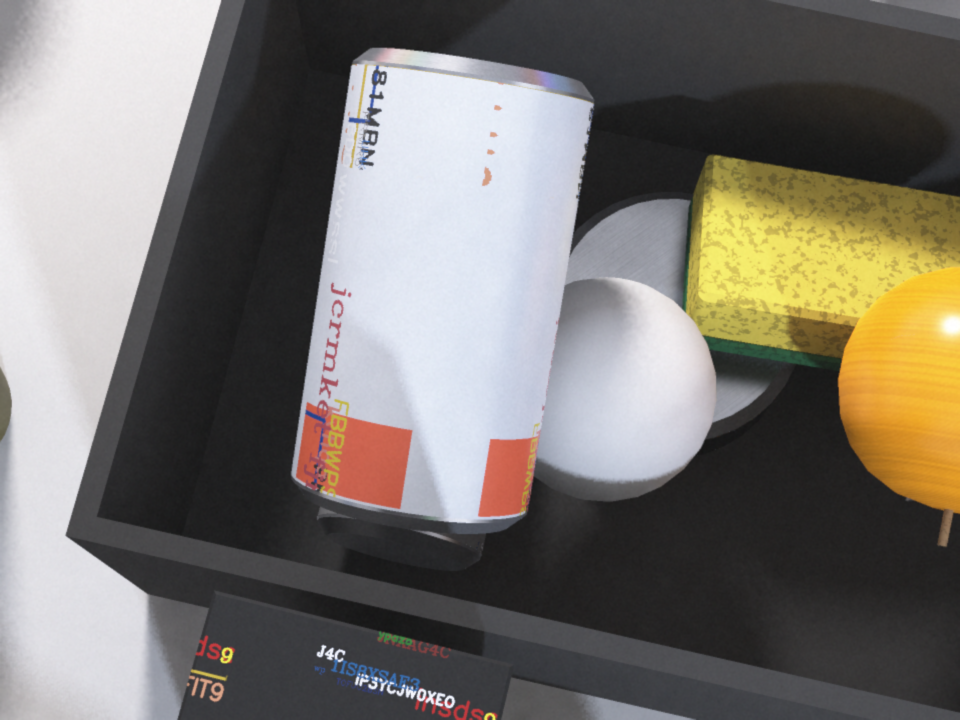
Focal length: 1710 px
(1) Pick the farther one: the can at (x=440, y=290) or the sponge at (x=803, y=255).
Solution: the sponge
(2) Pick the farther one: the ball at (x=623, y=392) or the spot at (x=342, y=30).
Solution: the spot at (x=342, y=30)
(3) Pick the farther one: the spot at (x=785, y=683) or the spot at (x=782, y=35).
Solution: the spot at (x=782, y=35)
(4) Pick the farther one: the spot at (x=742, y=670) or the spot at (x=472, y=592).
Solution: the spot at (x=472, y=592)
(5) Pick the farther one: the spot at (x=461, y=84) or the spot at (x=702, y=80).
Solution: the spot at (x=702, y=80)
